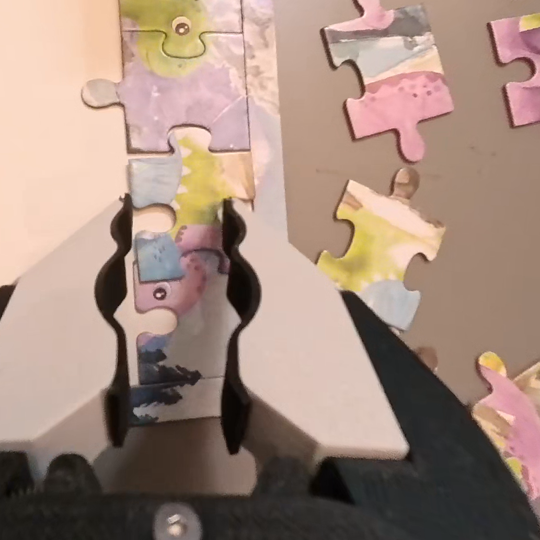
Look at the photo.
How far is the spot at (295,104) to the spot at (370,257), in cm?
6.8 cm
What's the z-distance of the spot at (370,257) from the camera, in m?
0.181 m
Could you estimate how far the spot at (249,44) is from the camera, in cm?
16.0 cm
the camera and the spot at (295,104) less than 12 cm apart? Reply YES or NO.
NO
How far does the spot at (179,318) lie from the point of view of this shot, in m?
0.155 m
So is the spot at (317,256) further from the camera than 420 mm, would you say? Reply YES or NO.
NO
